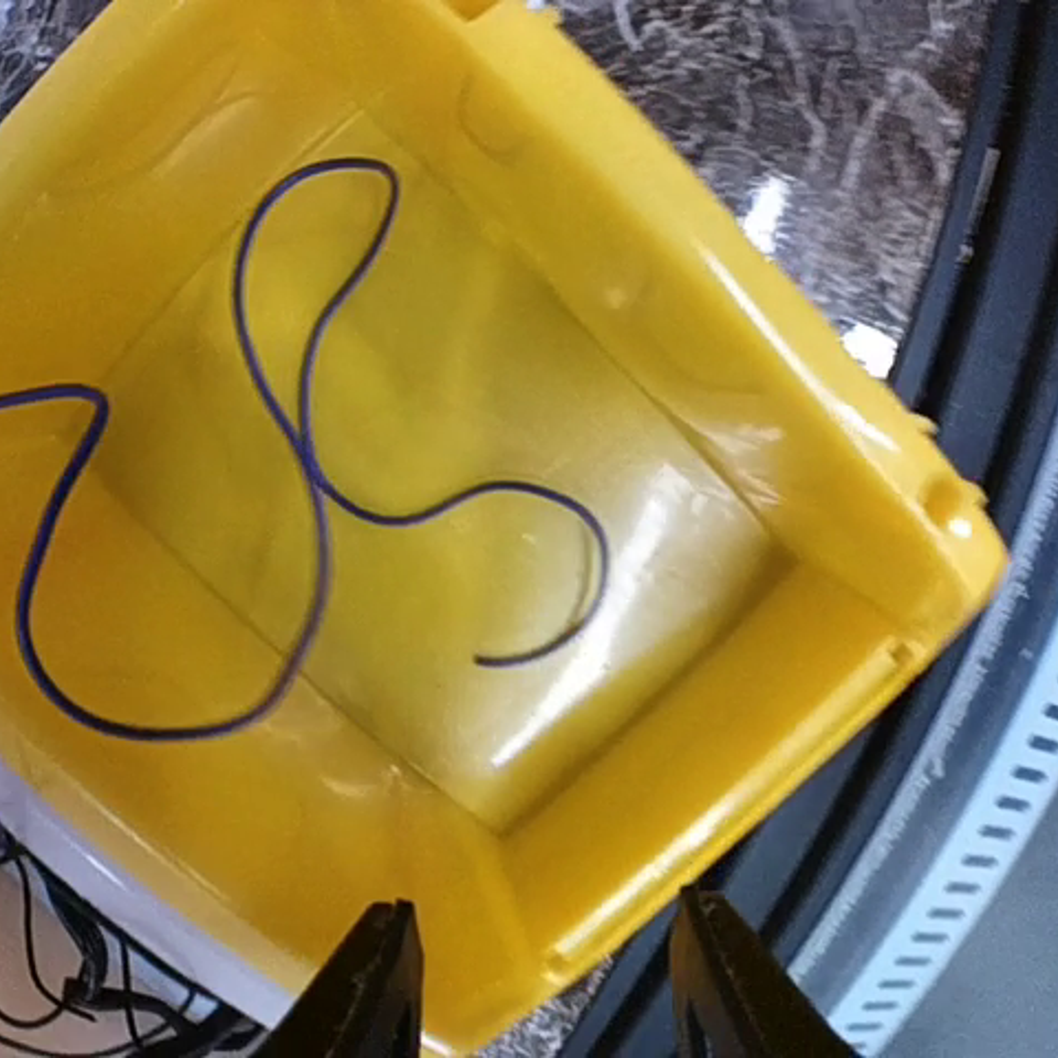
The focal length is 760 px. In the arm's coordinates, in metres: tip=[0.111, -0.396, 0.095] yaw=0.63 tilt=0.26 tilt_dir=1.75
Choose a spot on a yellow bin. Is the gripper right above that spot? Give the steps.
Yellow bin: pixel (159, 122)
Spot straight below the gripper: (505, 705)
Gap right in the picture ≈ -0.050 m
Gap up in the picture ≈ 0.112 m
Picture right, in the arm's axes = (cos(yaw), sin(yaw)) = (cos(0.63), sin(0.63)) = (0.808, 0.589)
Picture up, in the arm's axes = (-sin(yaw), cos(yaw)) = (-0.589, 0.808)
Move = gap right × picture right + gap up × picture up = -0.050 × (0.808, 0.589) + 0.112 × (-0.589, 0.808) = (-0.106, 0.061) m
Goal = tip + move = (0.111, -0.396) + (-0.106, 0.061) = (0.005, -0.335) m
Length of the move = √((-0.106)² + 0.061²) = 0.122 m
Lined up (within 0.02 m)? 0.122 ≥ 0.02, so no
